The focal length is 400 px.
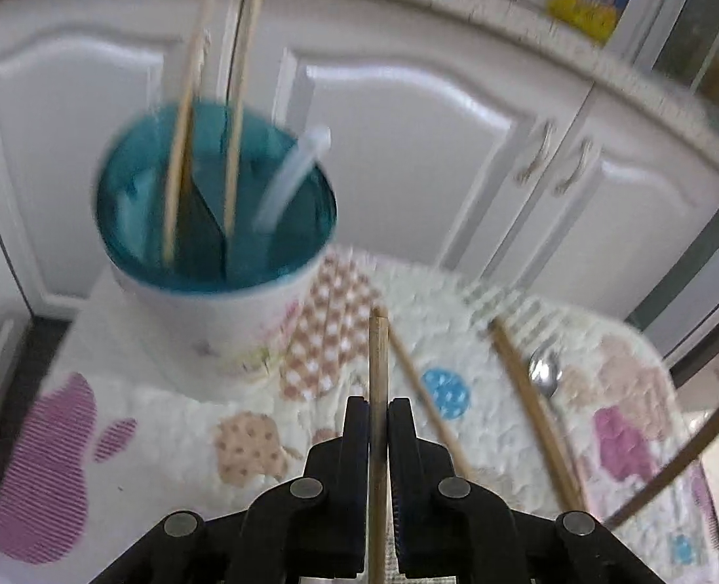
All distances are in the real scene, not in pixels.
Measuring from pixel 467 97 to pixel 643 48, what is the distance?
855mm

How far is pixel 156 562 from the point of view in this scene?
5.2 cm

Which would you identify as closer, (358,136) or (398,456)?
(398,456)

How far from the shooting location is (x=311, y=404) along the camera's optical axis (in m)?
0.251

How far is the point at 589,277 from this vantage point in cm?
69.7

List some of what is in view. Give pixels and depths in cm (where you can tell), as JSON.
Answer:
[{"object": "quilted table cover", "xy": [171, 431], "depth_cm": 21.3}, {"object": "wooden chopstick", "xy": [377, 346]}]

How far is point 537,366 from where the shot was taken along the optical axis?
32.5 cm

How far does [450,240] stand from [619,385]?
0.352 meters

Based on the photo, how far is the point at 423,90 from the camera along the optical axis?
438mm

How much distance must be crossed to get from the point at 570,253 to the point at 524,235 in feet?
0.372

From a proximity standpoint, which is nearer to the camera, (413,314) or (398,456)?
(398,456)

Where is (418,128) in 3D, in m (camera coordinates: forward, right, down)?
(0.476, 0.072, -0.206)

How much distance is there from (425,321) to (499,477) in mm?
138

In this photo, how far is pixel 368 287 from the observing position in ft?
1.103

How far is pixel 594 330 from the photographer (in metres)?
0.381

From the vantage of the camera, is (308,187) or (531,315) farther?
(531,315)

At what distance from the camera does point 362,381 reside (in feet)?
0.896

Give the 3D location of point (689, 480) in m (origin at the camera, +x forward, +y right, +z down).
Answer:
(0.266, 0.326, 0.181)
